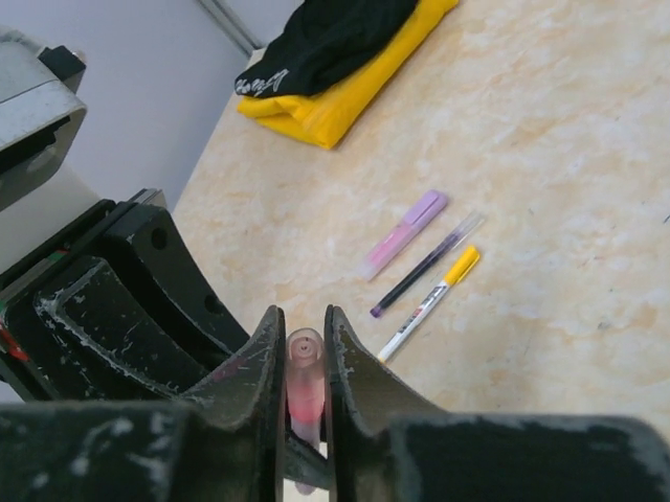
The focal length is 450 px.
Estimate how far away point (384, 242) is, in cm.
46.9
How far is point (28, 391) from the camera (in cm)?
14.4
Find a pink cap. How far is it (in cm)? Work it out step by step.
Pixel: (427, 208)
Endpoints: (361, 274), (442, 193)
Size in the image = √((442 − 361)² + (274 − 193)²) = 115 px
Real size ≈ 11.5 cm
Depth = focal length × real size / size in the image = 450 × 11.5 / 115 = 45.0 cm
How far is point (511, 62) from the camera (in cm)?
49.7
